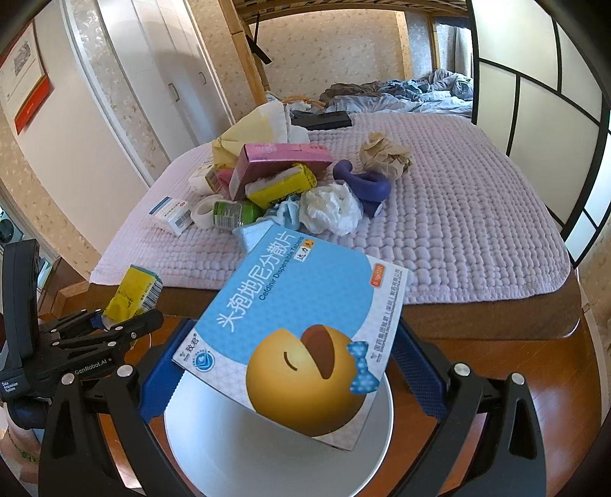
Q: Which is the more faraway one, pixel [306, 78] or the flat blue medicine box near [294, 325]?
(1) the flat blue medicine box near [294, 325]
(2) pixel [306, 78]
A: 2
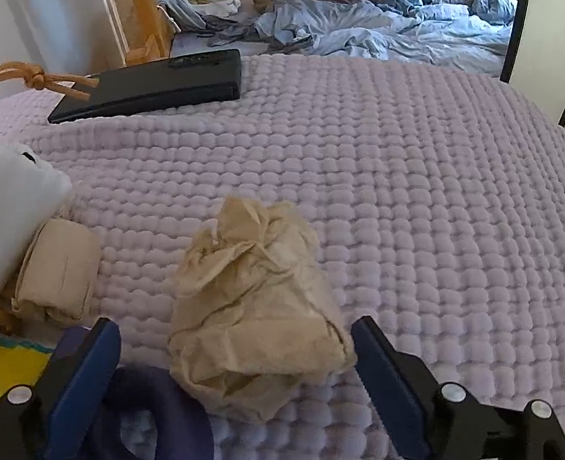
Q: Which is the more faraway one, pixel [477, 298] or the rumpled bed near [373, 21]?
(1) the rumpled bed near [373, 21]
(2) pixel [477, 298]
A: 1
